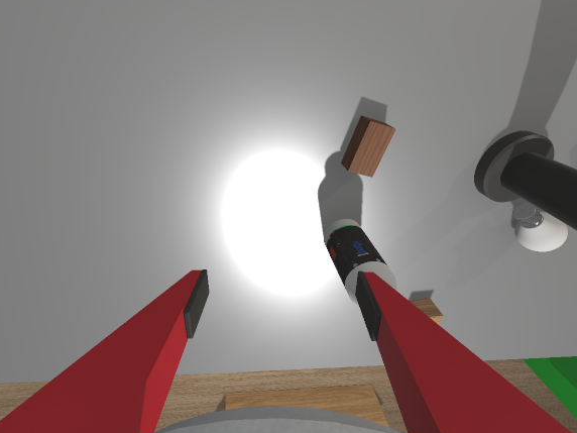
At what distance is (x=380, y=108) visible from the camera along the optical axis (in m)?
0.327

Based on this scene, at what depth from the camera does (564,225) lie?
1.347ft

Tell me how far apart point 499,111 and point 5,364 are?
2.438 ft

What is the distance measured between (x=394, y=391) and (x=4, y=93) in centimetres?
36.5

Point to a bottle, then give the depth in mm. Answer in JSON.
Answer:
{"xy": [354, 254], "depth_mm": 337}

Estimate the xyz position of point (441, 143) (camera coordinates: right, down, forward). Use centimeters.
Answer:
(18.1, -8.6, 36.4)

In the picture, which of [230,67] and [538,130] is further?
[538,130]

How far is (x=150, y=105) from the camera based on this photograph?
0.284 metres

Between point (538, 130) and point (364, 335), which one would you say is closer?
point (538, 130)

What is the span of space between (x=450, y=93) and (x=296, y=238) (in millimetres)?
242

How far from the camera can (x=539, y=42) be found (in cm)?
32.2

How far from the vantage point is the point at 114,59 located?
0.850 feet

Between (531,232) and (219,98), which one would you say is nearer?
(219,98)

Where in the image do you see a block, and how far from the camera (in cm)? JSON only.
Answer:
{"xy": [367, 146], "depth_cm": 32.1}

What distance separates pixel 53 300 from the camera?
1.247 ft

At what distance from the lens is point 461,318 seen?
1.849 feet

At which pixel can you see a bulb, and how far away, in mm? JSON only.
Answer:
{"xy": [538, 228], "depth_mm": 409}

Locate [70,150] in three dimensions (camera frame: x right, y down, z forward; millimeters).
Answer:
(-218, -65, 291)

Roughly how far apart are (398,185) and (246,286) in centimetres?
24.7

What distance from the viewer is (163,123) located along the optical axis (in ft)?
0.966
